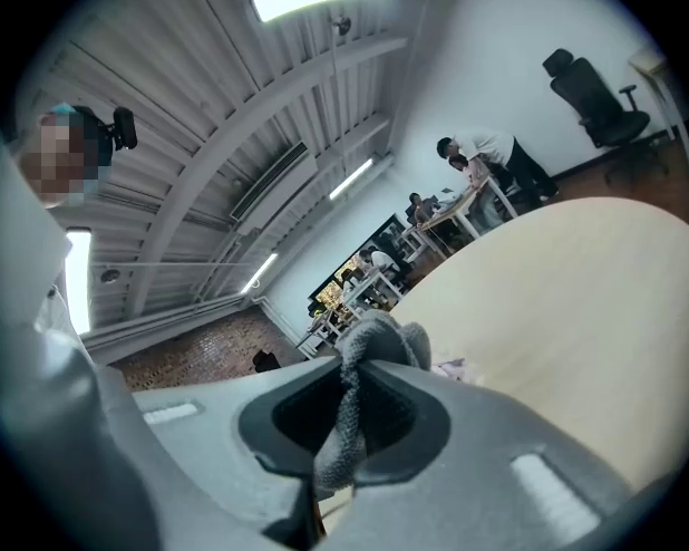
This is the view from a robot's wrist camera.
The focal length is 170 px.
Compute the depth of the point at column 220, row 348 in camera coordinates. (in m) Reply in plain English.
The point at column 220, row 348 appears at a camera distance of 2.822 m.
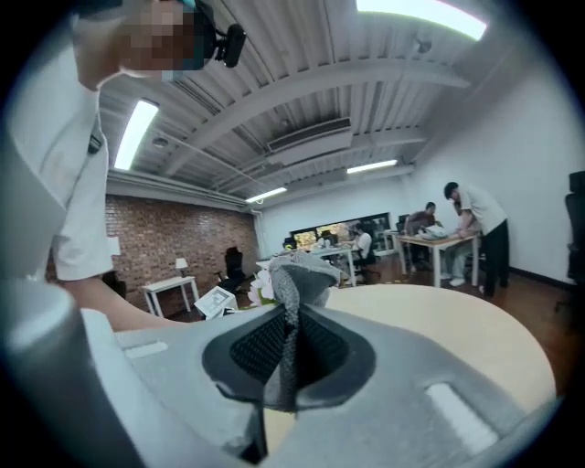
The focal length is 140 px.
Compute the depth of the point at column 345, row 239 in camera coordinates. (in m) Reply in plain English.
The point at column 345, row 239 appears at a camera distance of 4.453 m.
